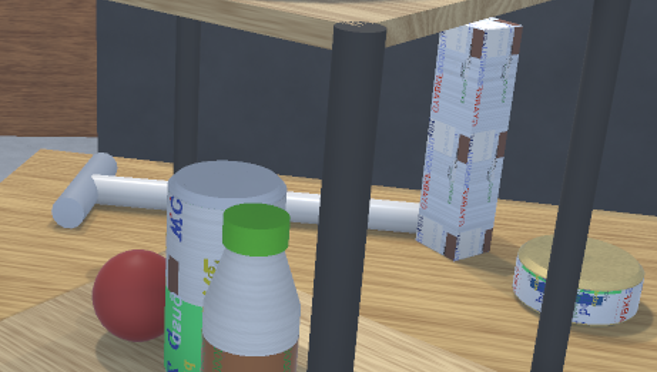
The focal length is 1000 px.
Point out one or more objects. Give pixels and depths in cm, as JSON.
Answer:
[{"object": "box", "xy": [468, 136], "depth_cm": 74.8}, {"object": "bottle", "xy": [248, 364], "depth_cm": 44.4}]

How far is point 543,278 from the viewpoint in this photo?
69.8cm

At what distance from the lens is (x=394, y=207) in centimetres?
81.5

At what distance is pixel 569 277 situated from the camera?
566mm

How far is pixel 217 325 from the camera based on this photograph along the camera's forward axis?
443 millimetres

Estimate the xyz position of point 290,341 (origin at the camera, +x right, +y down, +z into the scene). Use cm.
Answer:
(-1.7, 7.0, 45.1)

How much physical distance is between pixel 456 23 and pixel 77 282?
1.328 feet

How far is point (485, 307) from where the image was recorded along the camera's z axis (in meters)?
0.717

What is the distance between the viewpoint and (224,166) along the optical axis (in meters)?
0.564

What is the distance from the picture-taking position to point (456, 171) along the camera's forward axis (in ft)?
2.505

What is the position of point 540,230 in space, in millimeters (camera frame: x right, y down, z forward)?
(176, 37, 856)

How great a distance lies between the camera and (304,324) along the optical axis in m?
0.650

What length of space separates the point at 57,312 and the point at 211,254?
0.164 meters

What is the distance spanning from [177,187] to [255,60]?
0.593 metres
